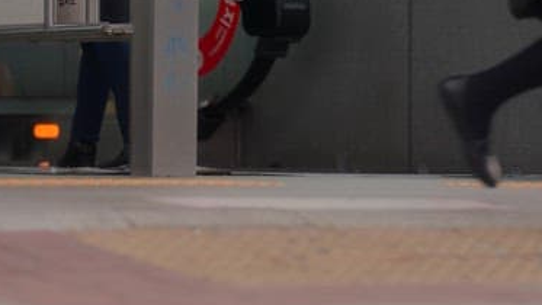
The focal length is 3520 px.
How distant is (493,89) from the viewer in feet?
35.2

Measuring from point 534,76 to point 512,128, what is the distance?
10.5 metres

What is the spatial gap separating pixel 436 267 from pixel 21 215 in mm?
1862

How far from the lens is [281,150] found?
23344 mm

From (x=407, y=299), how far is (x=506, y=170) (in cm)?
1290

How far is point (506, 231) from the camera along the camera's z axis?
10.7m

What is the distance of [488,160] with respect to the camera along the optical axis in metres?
10.6

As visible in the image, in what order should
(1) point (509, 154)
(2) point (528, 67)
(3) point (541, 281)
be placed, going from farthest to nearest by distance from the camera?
(1) point (509, 154)
(2) point (528, 67)
(3) point (541, 281)

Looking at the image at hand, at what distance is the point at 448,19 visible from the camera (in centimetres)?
2182

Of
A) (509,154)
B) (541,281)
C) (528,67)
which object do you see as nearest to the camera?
(541,281)

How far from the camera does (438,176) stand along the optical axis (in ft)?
65.1

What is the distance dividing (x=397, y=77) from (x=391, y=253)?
12744 mm

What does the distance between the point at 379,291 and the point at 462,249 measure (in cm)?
140

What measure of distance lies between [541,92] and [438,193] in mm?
7046

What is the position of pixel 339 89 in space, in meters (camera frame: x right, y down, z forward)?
(0.44, -0.41, 22.89)

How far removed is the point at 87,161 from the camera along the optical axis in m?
20.1

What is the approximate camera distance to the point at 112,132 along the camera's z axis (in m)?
23.7

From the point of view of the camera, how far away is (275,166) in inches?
918

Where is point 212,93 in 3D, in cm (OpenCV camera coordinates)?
(-40, -40, 2403)

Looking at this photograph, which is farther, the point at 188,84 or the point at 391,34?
the point at 391,34

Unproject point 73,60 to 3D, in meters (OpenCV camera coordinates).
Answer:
(-1.41, -0.66, 25.10)

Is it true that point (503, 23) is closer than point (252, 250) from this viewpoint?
No

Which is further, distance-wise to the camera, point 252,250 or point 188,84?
point 188,84
